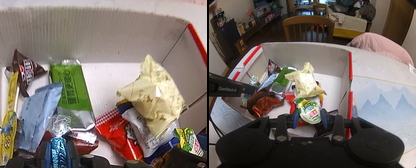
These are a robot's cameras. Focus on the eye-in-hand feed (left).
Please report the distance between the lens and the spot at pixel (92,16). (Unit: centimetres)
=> About 25 centimetres from the camera.
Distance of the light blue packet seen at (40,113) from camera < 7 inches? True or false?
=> false
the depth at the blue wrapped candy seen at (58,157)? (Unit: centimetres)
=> About 12 centimetres.
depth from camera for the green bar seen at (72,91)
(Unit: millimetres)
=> Depth: 263 millimetres.
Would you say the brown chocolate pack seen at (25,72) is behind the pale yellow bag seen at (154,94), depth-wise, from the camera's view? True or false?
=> true
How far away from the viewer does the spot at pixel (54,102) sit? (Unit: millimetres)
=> Roughly 231 millimetres from the viewpoint.
